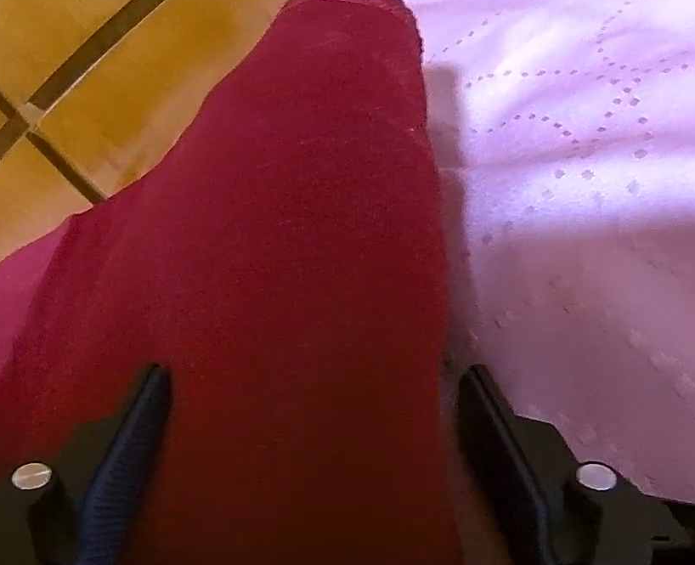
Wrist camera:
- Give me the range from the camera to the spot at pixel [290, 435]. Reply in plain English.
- Estimated at 8.9 centimetres.
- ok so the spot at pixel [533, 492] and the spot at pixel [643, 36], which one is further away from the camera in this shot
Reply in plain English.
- The spot at pixel [643, 36] lies farther out.
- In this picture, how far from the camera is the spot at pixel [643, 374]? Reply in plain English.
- Depth: 9.4 centimetres.
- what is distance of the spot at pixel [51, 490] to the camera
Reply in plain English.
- Around 6.8 centimetres.
